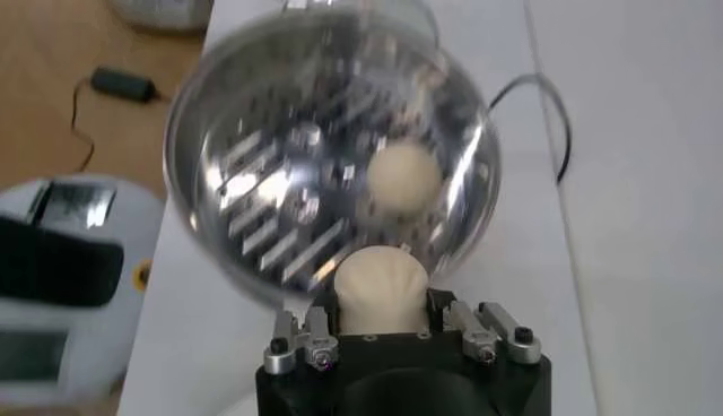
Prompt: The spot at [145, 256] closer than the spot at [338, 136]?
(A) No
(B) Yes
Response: A

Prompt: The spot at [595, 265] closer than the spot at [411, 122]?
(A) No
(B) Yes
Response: A

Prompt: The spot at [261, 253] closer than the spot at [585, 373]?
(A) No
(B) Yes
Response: B

